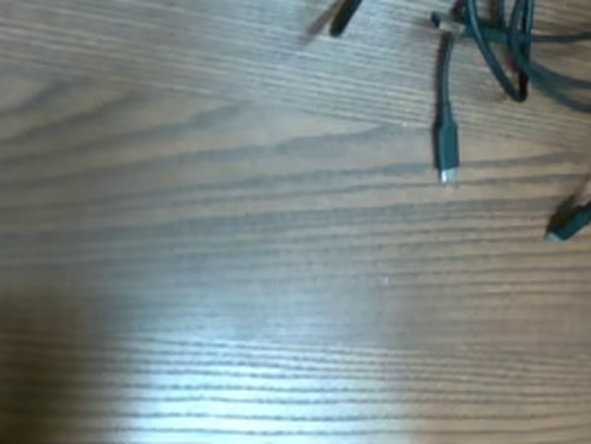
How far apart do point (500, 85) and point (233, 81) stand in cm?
13.5

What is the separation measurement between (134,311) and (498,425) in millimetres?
219

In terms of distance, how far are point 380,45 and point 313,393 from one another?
188 mm

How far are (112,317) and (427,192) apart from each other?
17.2cm

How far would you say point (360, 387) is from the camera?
401 mm

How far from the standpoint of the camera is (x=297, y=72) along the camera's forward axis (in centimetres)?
35.5

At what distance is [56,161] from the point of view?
0.354 metres

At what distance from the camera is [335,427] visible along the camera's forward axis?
15.97 inches

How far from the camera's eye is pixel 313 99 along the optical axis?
14.14 inches

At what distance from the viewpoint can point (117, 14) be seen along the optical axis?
34.1cm

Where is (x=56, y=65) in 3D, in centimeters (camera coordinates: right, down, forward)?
(-10.5, -6.9, 34.4)

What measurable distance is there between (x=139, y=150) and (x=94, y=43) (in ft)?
0.167

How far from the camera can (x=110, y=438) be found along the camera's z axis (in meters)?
0.391

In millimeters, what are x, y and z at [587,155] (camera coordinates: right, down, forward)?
(160, -37, 382)

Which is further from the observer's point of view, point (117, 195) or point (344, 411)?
point (344, 411)

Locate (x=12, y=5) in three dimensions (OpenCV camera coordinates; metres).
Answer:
(-0.121, -0.093, 0.335)

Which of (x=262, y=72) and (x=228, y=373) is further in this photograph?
(x=228, y=373)

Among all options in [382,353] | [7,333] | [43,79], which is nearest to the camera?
[43,79]

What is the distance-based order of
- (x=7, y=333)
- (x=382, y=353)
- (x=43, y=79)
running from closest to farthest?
(x=43, y=79) → (x=7, y=333) → (x=382, y=353)

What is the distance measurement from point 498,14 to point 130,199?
0.661ft

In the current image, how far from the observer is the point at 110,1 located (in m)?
0.339

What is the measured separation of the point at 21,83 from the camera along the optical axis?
0.344 m

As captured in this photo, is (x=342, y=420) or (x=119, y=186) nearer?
(x=119, y=186)
